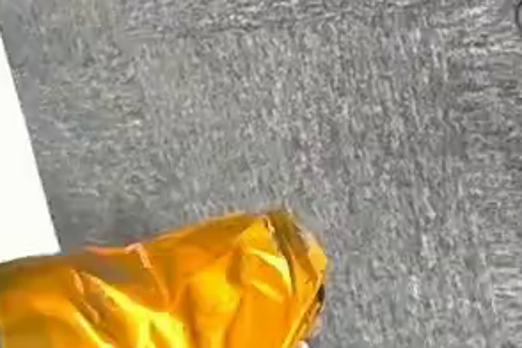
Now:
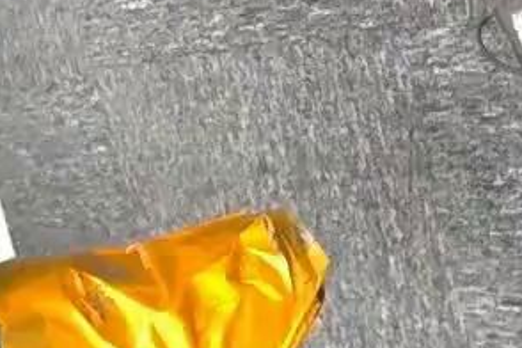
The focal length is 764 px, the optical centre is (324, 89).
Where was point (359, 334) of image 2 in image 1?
[390, 311]
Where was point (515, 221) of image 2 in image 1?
out of view
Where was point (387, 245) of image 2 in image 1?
[420, 225]
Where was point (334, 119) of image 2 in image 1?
[368, 97]
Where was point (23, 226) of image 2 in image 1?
[61, 196]
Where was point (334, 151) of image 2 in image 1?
[367, 129]
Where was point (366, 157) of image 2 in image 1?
[400, 135]
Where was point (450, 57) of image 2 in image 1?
[486, 37]
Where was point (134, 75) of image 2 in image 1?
[168, 50]
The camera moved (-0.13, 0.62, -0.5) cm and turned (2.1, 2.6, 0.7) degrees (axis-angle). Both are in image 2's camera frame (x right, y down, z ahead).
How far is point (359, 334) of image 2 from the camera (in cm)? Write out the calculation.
Match in image 1: (390, 311)
Lens distortion: small
Without the rotation = (390, 311) rotated by (-2.1, -2.6, -0.7) degrees = (359, 340)
Disparity in y = 340 - 334 = 6 px, too small to triangulate
Depth ≈ 88.2 cm
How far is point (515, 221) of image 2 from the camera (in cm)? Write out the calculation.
Match in image 1: out of view, so can't triangulate
Depth ≈ 71.8 cm
